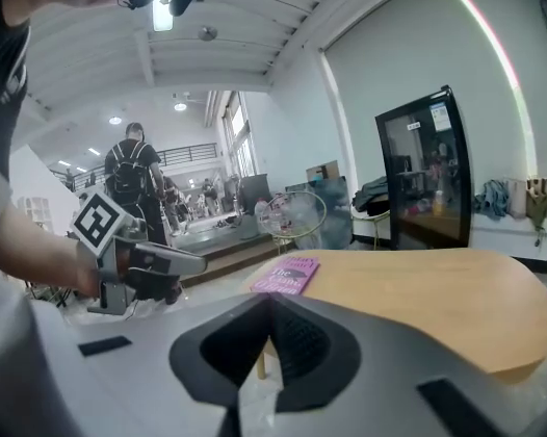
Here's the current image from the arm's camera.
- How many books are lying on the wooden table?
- One book
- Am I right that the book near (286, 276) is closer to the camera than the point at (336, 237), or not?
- yep
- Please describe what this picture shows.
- The picture shows a wide-angle view from a gripper in a large, high-ceilinged indoor space, with a book on a light wooden table, a black-framed glass-door cabinet against the wall, and a person wearing a backpack-like harness in the background.
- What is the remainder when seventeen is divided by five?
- The remainder is two.
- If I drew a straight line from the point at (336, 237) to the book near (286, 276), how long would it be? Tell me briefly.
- Estimated: 1.30 m.
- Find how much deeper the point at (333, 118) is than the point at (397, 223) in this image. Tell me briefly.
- Estimated 0.92 m.
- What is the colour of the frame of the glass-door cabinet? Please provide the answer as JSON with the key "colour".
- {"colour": "black"}
